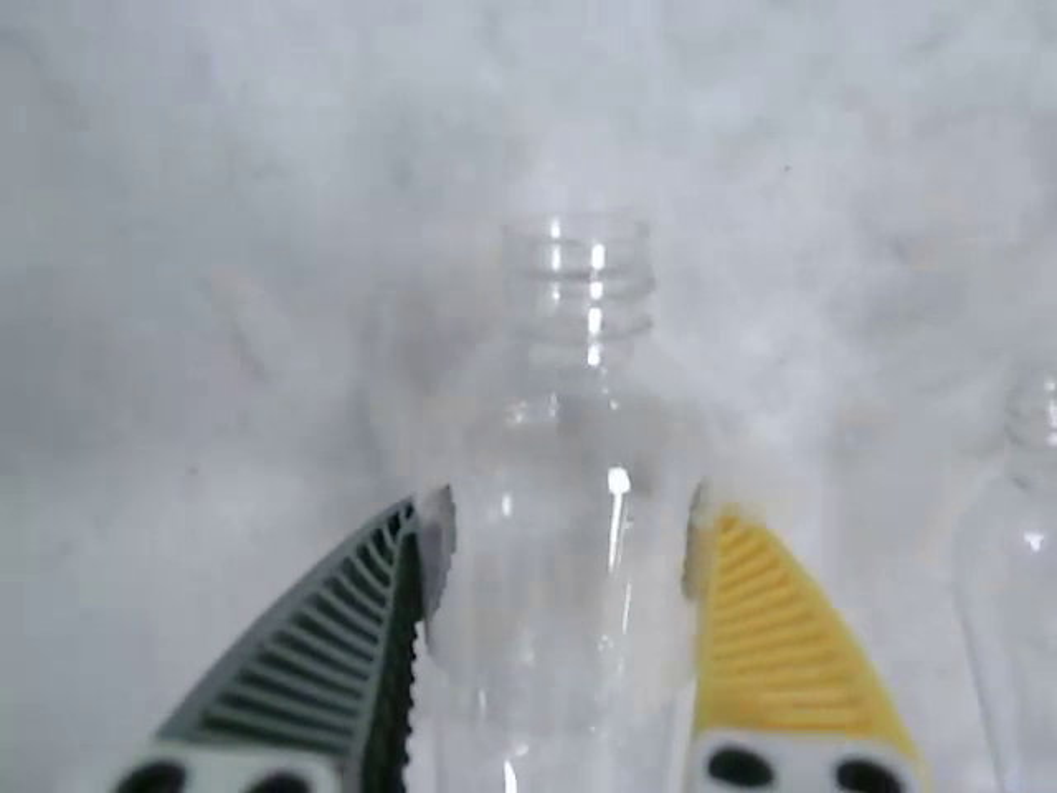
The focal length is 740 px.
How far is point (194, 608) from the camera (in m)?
0.141
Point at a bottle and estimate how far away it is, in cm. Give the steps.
Position in the image: (567, 441)
Edges: (418, 503), (691, 503)
Size in pixels = 691 - 418 = 273 px
True size ≈ 5.0 cm
Depth = focal length · true size / size in pixels = 740 · 5.0 / 273 = 13.6 cm
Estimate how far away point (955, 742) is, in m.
0.154
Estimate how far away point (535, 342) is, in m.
0.132
